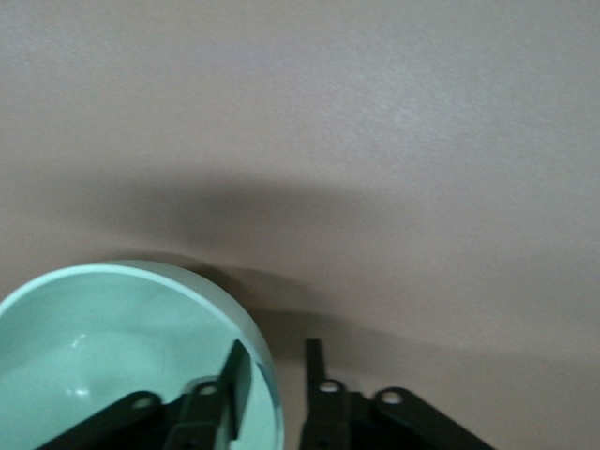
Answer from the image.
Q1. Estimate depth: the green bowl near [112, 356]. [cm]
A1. about 18.6 cm

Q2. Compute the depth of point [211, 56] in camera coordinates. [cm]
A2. about 16.7 cm

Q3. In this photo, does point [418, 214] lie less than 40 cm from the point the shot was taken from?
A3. yes

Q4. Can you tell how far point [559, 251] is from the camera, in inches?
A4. about 6.8 in

